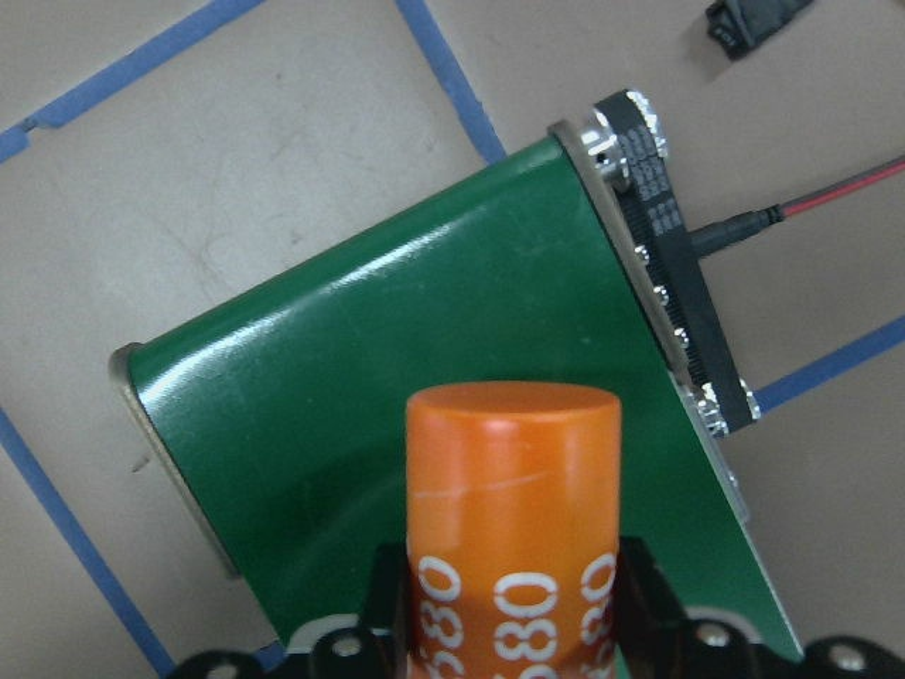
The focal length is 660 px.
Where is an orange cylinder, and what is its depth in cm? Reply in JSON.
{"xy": [514, 460], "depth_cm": 12.9}
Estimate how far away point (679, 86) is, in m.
0.25
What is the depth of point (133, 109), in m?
0.26
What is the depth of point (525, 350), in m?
0.20
